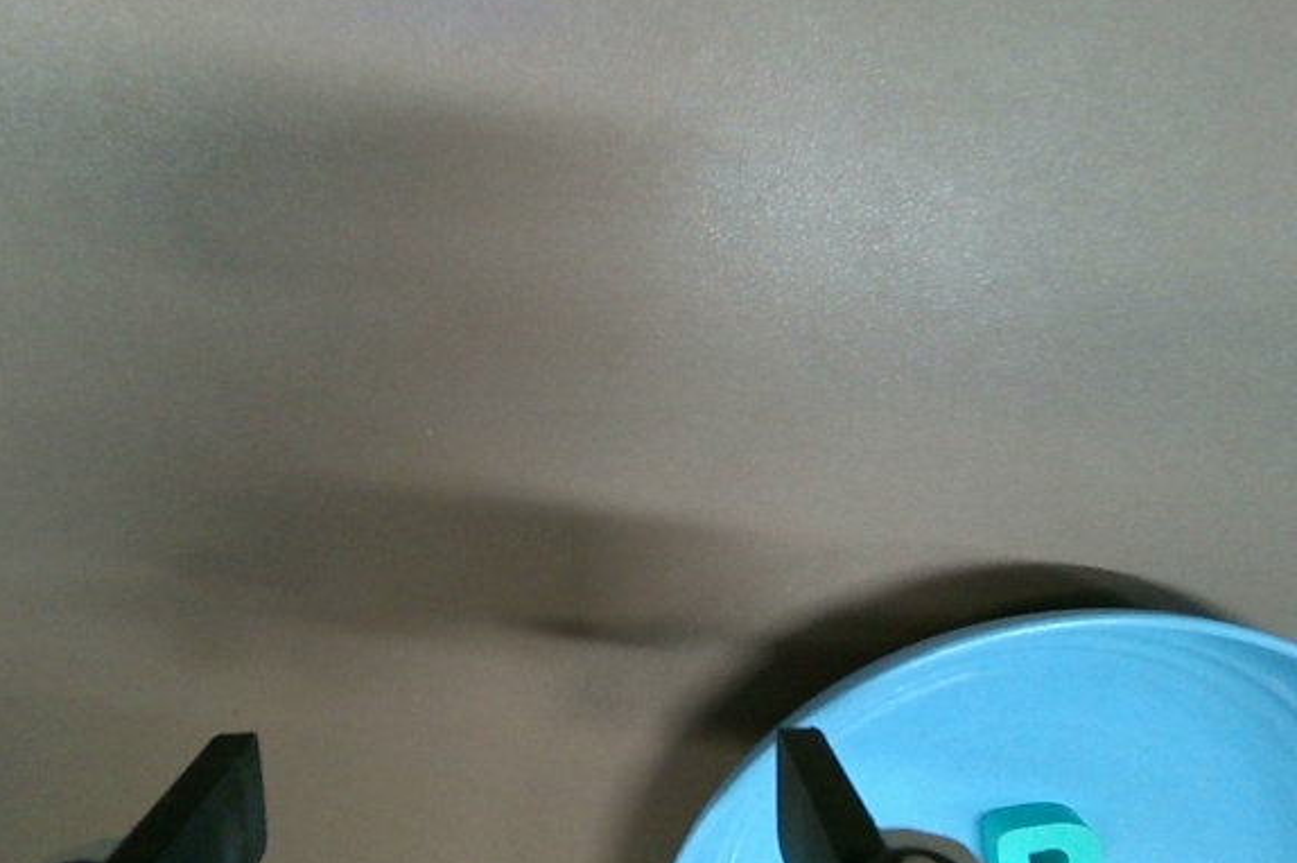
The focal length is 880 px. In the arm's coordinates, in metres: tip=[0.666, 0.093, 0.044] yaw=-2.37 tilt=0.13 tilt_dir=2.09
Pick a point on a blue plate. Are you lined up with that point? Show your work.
Blue plate: pixel (1207, 694)
Going straight down, the gripper lands at: (538, 625)
Gap right in the image ≈ 0.159 m
Gap up in the image ≈ -0.016 m
Image right, in the arm's axes = (cos(yaw), sin(yaw)) = (cos(-2.37), sin(-2.37)) = (-0.717, -0.697)
Image up, in the arm's axes = (-sin(yaw), cos(yaw)) = (0.697, -0.717)
Move = gap right × image right + gap up × image up = 0.159 × (-0.717, -0.697) + (-0.016) × (0.697, -0.717) = (-0.125, -0.099) m
Target = tip + move = (0.666, 0.093) + (-0.125, -0.099) = (0.541, -0.006) m
Distance to move = √((-0.125)² + (-0.099)²) = 0.159 m
Lined up (within 0.02 m)? 0.159 ≥ 0.02, so no
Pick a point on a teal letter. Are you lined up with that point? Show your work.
Teal letter: pixel (1038, 852)
Going straight down, the gripper lands at: (538, 625)
Gap right in the image ≈ 0.124 m
Gap up in the image ≈ -0.061 m
Image right, in the arm's axes = (cos(yaw), sin(yaw)) = (cos(-2.37), sin(-2.37)) = (-0.717, -0.697)
Image up, in the arm's axes = (-sin(yaw), cos(yaw)) = (0.697, -0.717)
Move = gap right × image right + gap up × image up = 0.124 × (-0.717, -0.697) + (-0.061) × (0.697, -0.717) = (-0.131, -0.043) m
Target = tip + move = (0.666, 0.093) + (-0.131, -0.043) = (0.535, 0.050) m
Distance to move = √((-0.131)² + (-0.043)²) = 0.138 m
Lined up (within 0.02 m)? 0.138 ≥ 0.02, so no
